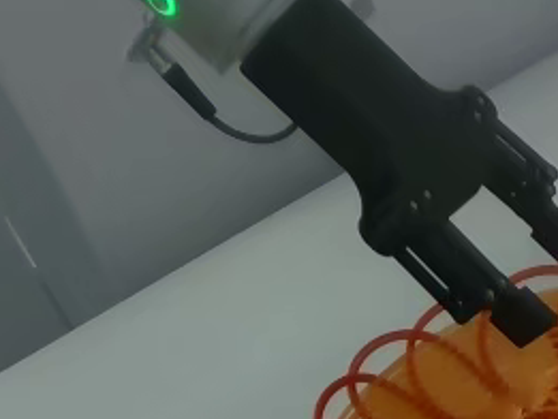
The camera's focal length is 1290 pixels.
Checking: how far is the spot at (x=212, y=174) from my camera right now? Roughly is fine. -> Approx. 928 mm
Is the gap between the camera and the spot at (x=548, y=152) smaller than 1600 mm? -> Yes
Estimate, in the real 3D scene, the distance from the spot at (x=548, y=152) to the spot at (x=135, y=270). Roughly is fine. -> Approx. 319 mm
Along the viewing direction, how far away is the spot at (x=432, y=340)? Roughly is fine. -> Approx. 503 mm
